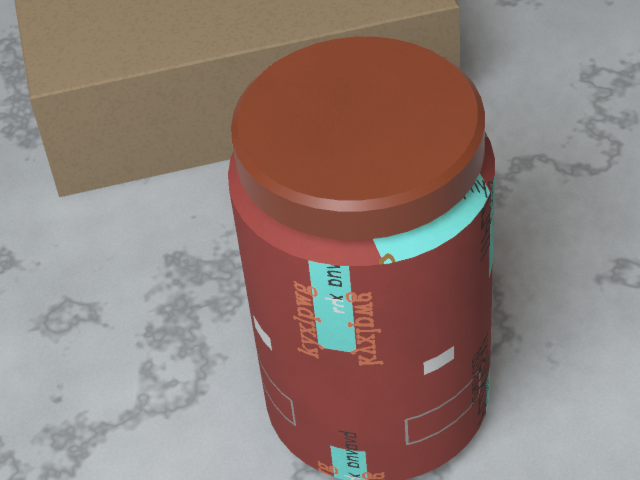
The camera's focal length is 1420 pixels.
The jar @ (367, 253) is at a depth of 14.9 inches.
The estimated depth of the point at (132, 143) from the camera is 21.7 inches.
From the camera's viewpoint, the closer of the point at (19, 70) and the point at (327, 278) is the point at (327, 278).
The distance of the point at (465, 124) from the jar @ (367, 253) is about 1.7 inches.
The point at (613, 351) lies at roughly 19.4 inches from the camera.
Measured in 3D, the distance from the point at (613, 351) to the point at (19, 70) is 11.3 inches.
